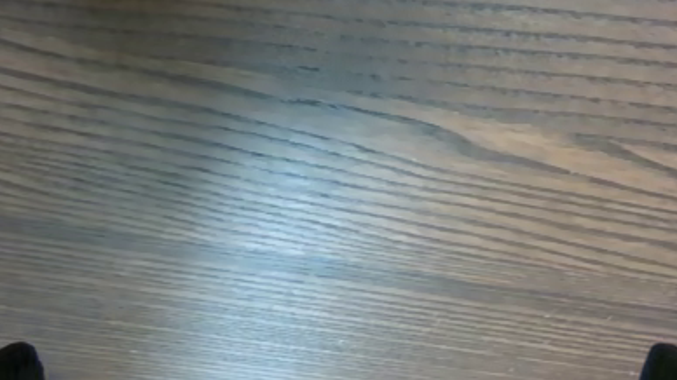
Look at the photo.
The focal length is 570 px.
> What is the distance between the camera and pixel 234,152?
The range from the camera to pixel 234,152 is 194 millimetres.
> I'd like to know how much farther pixel 86,255 is than pixel 348,110 from where the camera is.
Relative to the camera, pixel 86,255 is deeper than pixel 348,110 by 33 millimetres.
> Need depth of pixel 635,223 from the camera.
The range from the camera to pixel 635,223 is 219 millimetres.
> Using depth, how far is pixel 86,255 from pixel 199,91?
The distance of pixel 86,255 from pixel 199,91 is about 87 millimetres.
> Which has the larger distance to the camera, pixel 199,91 or pixel 110,272?
In this photo, of pixel 199,91 and pixel 110,272, the more distant one is pixel 110,272.
